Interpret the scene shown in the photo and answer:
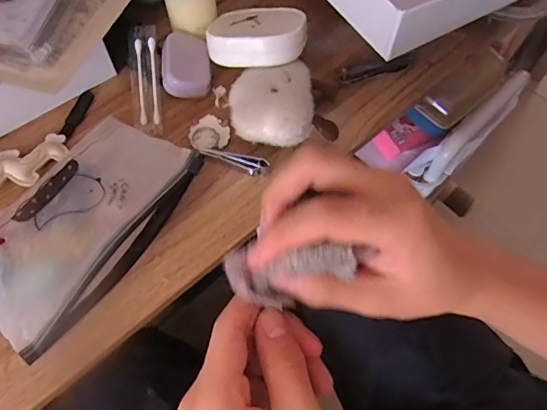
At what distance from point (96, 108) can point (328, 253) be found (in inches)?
10.48

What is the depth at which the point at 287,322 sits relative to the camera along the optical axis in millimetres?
233

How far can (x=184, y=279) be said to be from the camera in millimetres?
314

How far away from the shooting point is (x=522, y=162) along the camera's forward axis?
56.60 inches

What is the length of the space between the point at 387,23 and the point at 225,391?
0.850 feet

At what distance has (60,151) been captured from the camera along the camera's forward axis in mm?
353

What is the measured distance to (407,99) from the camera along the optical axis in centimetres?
38.4

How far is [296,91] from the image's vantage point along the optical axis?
1.128ft

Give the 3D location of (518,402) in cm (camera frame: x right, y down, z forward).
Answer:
(23.5, 19.0, 43.1)

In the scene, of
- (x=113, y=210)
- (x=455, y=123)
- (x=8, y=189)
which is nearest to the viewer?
(x=113, y=210)

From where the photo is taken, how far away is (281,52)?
34.9 cm

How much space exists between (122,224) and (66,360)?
9.4 cm

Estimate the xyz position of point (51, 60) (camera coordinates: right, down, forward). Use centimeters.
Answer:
(-16.2, -10.6, 32.9)

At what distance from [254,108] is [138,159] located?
92mm

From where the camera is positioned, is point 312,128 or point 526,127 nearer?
point 312,128

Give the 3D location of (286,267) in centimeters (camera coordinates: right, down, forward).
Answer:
(0.6, 3.0, 21.2)

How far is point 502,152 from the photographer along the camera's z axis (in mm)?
1433

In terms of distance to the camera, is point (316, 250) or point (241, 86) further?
point (241, 86)

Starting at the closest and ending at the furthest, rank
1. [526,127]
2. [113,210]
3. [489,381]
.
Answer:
[113,210] → [489,381] → [526,127]

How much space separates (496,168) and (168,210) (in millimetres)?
1398

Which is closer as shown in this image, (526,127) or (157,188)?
(157,188)

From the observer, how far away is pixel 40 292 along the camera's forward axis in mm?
279

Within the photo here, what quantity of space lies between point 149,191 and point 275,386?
16.2 cm
